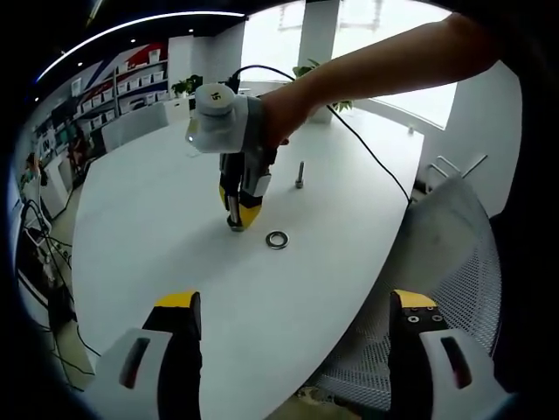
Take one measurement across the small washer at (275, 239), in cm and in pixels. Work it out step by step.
Physical span: about 3.5 cm
Edges: (265, 239), (288, 239)
Apparent span = 288 - 265 = 23 px
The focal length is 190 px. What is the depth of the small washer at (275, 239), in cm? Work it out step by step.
Distance from the camera = focal length * physical span / apparent span = 190 * 3.5 / 23 = 28.9 cm
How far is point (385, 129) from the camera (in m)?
1.106
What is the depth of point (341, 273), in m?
0.248
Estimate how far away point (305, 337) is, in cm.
17.8
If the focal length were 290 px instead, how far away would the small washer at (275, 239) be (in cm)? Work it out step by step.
Distance from the camera = focal length * physical span / apparent span = 290 * 3.5 / 23 = 44.1 cm
